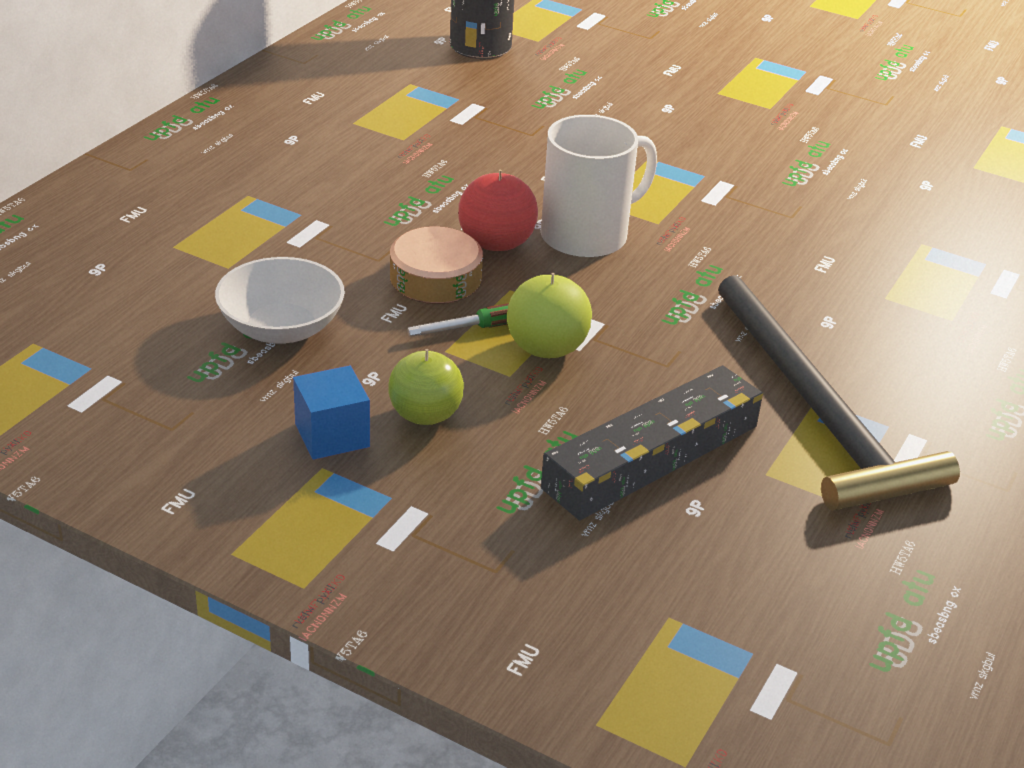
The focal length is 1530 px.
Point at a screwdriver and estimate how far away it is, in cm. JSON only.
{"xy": [480, 318], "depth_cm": 135.0}
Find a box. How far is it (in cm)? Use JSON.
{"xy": [649, 441], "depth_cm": 118.9}
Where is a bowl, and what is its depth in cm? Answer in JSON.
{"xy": [280, 298], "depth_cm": 137.0}
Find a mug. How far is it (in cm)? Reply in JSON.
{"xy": [591, 184], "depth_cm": 141.6}
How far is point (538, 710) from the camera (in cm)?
101.7
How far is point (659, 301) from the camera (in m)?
1.410
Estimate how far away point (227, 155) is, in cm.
158.2
